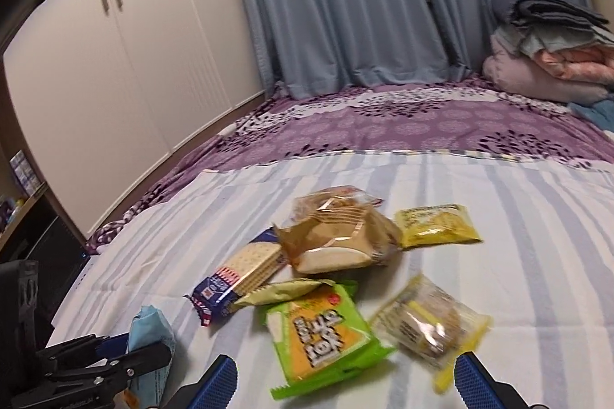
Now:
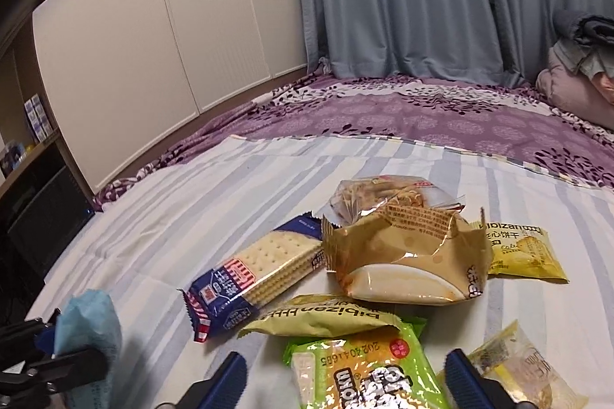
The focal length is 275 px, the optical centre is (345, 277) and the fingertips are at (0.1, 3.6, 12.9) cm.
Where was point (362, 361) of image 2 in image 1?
[310, 311]
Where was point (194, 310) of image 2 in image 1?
[198, 306]
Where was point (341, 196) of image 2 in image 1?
[295, 210]
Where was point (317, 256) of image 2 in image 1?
[281, 255]
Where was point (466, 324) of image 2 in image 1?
[392, 282]
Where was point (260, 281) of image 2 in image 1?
[243, 278]
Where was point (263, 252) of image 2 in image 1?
[243, 259]
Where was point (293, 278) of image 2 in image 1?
[267, 273]
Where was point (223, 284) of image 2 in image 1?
[217, 284]
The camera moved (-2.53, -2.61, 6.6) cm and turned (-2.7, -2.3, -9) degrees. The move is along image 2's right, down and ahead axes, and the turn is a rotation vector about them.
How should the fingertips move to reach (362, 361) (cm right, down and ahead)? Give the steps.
Match in image 1: (310, 311)
Lens distortion: small
Without the rotation = (310, 311) rotated by (2.7, 2.3, 9) degrees = (317, 293)
Parallax in y = 293 - 361 = -68 px
Pixels from centre = 293 - 277 = 16 px
Depth = (focal length * move down - pixels from centre * move ahead) / parallax = (275 * (-2.61) - 16 * 6.6) / (-68) = (-717.75 - 105.6) / (-68) = -823.35 / (-68) = 12.1 cm
Right of the camera = (x - centre x) * depth / focal length = (362 - 345) * 12.1 / 275 = 0.7 cm
Down from the camera = (y - centre y) * depth / focal length = (361 - 277) * 12.1 / 275 = 3.7 cm
From the fingertips = (right, down, depth) - fingertips = (0.7, 3.7, 12.1) - (0.1, 3.6, 12.9) = (0.6, 0.1, -0.8) cm
Would the fingertips close on that exact spot? yes
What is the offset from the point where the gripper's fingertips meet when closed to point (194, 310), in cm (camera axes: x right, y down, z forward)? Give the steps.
Match in image 1: (198, 306)
Lens distortion: too large to triangulate
Depth by eye ≈ 15.5 cm
Right of the camera ≈ -9.7 cm
Down from the camera ≈ 2.1 cm
From the fingertips = (right, down, depth) - fingertips = (-9.7, 2.1, 15.5) - (0.1, 3.6, 12.9) = (-9.8, -1.5, 2.6) cm
Would the fingertips close on that exact spot? no
